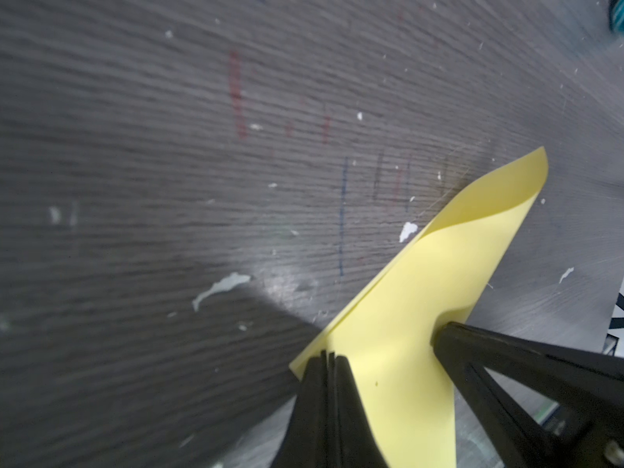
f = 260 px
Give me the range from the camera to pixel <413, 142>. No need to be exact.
10 cm
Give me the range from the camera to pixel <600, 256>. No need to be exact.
29 cm
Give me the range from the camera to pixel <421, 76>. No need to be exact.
9 cm
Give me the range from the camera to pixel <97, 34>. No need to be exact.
5 cm
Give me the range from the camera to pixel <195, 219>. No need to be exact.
7 cm
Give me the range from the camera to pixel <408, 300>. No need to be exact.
12 cm
